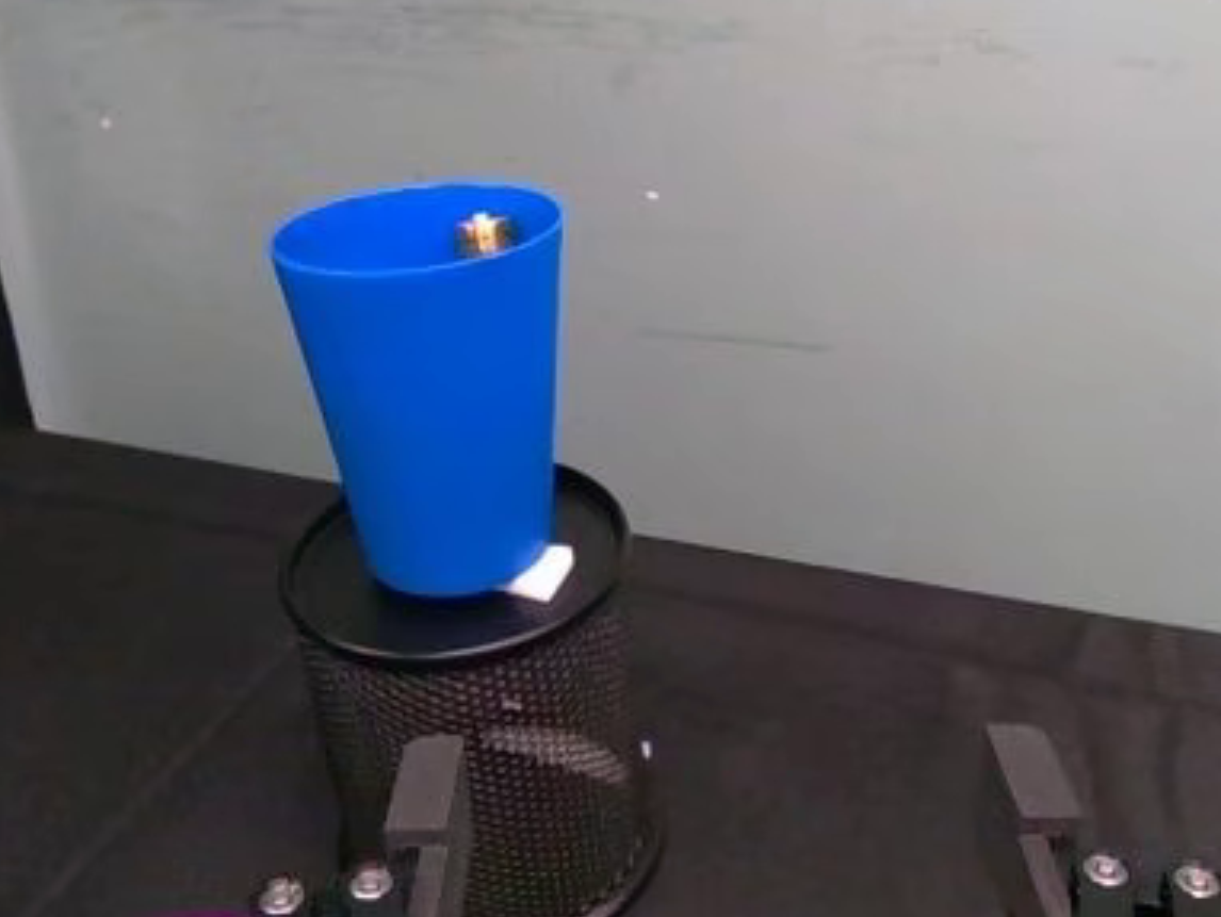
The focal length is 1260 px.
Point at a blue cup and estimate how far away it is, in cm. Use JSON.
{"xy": [423, 337], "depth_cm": 24.8}
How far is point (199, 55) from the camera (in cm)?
83.6
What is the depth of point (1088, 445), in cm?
72.9
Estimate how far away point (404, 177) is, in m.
0.817
